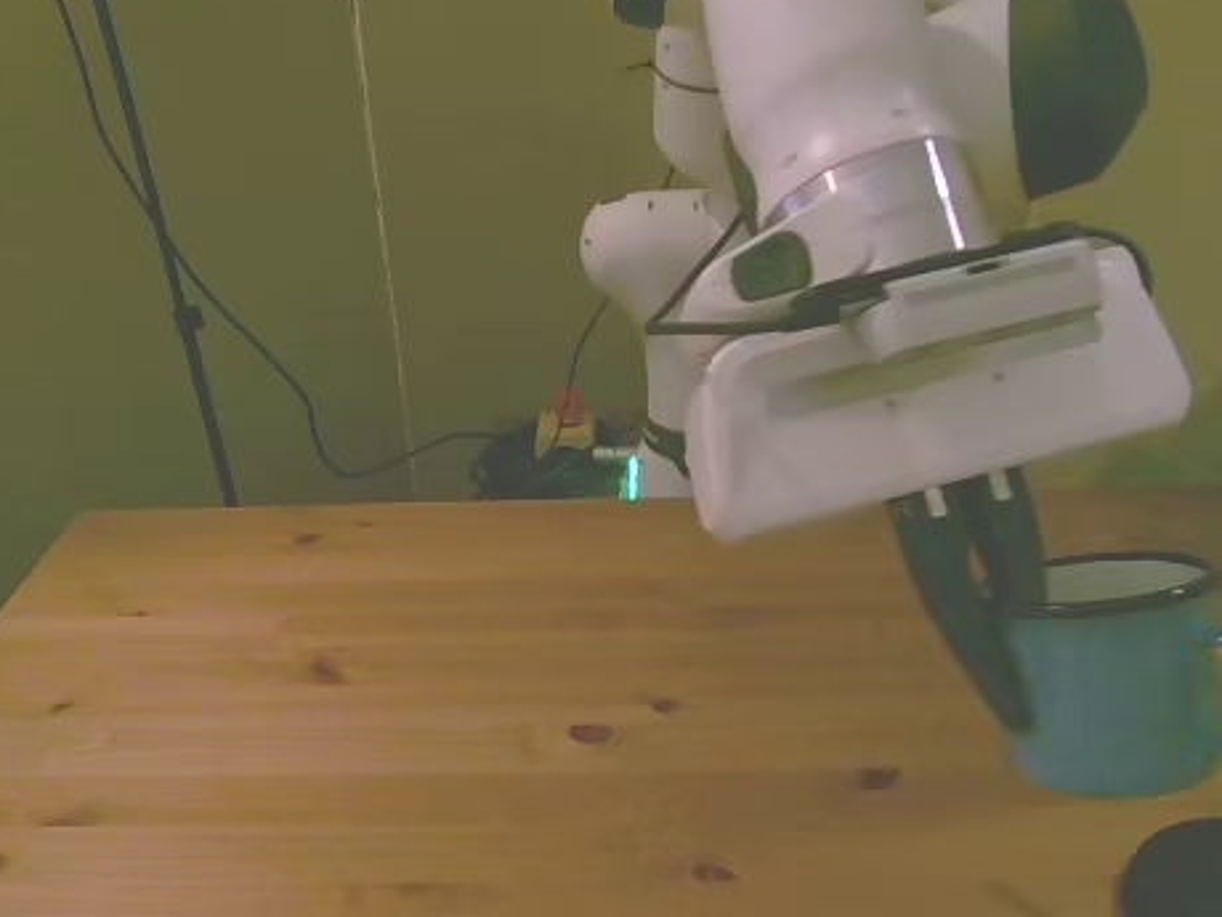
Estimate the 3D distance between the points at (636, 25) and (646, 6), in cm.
2.6
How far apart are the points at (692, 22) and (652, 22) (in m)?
0.031
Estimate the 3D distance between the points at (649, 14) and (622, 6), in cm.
2.1
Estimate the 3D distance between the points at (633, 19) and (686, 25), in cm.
4.3
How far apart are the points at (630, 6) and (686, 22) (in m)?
0.048
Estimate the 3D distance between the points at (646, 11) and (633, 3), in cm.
1.2
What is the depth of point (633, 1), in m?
0.785
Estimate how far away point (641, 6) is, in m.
0.788
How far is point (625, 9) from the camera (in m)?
0.794
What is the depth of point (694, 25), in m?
0.810
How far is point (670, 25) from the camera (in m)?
0.813
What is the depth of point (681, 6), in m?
0.788
